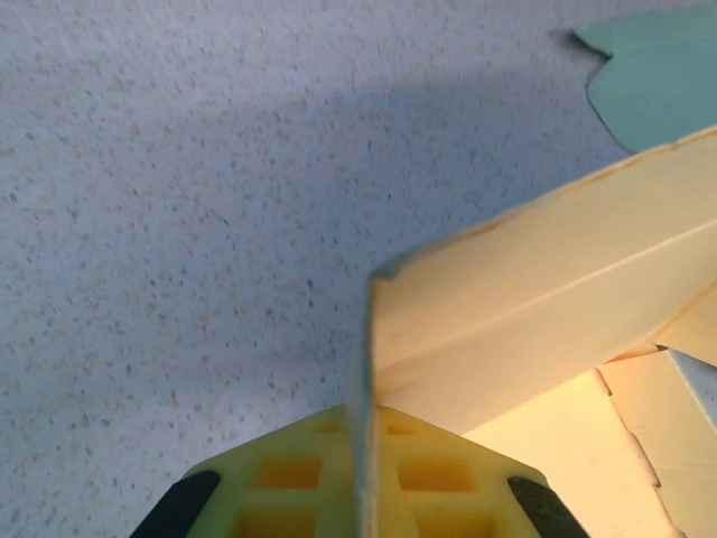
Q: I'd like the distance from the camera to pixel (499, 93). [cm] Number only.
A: 31.2
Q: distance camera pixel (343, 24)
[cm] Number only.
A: 32.6
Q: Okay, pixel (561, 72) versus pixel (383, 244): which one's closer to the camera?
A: pixel (383, 244)
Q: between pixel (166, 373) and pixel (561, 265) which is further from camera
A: pixel (166, 373)
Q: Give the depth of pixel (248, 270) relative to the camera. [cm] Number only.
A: 23.9
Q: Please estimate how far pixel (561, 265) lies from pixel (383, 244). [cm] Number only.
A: 14.9
